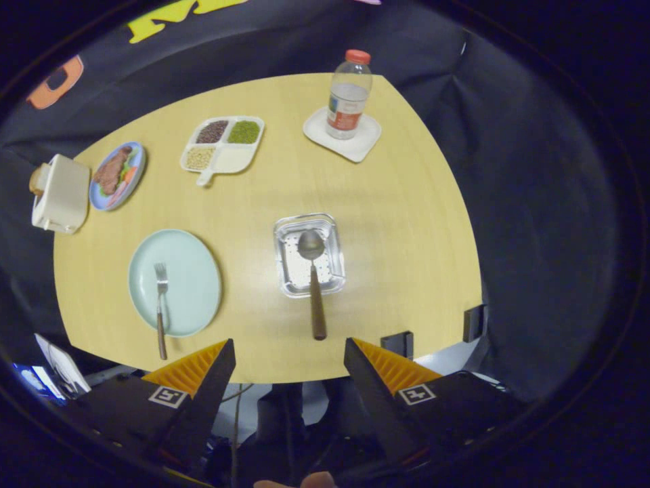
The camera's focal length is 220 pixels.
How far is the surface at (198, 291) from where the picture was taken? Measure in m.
around 0.310 meters
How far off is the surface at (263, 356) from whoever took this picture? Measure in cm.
around 30.8 centimeters
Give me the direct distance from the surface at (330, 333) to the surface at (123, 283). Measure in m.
around 0.435 meters
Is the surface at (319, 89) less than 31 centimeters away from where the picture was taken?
no
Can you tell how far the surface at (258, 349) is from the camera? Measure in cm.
around 30.9 centimeters
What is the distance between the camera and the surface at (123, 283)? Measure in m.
around 0.302 meters
